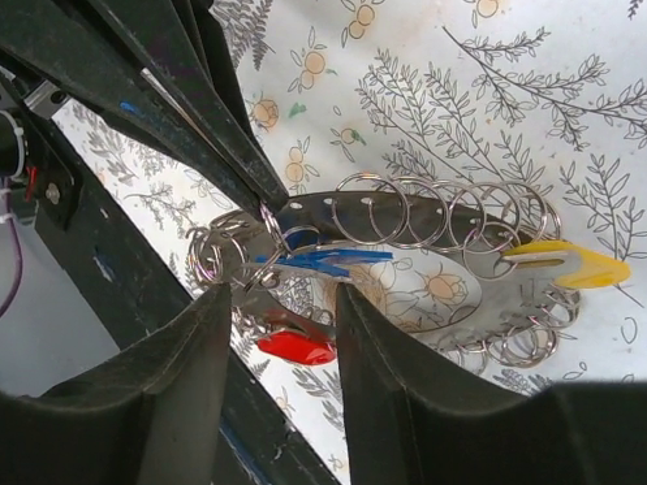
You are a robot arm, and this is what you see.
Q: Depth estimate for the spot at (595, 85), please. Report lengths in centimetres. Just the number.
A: 20
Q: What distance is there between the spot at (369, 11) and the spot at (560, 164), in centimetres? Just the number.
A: 11
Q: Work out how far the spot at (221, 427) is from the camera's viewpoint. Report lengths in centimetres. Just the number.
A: 39
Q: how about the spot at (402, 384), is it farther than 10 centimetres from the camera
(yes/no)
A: no
